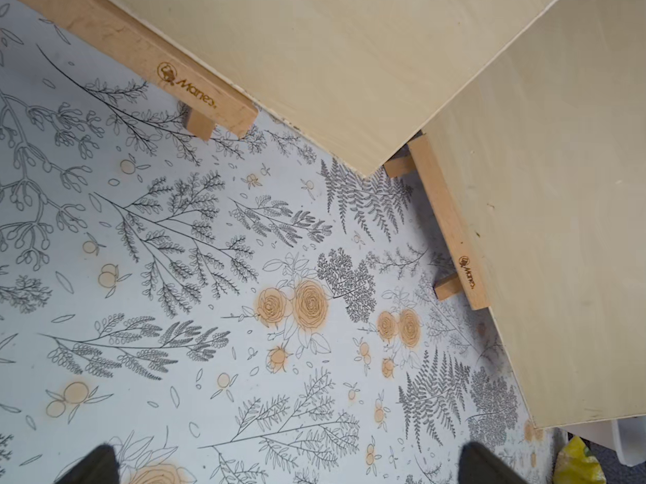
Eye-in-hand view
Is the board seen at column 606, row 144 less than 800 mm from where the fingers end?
yes

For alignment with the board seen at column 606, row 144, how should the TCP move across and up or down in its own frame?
right 289 mm and up 33 mm

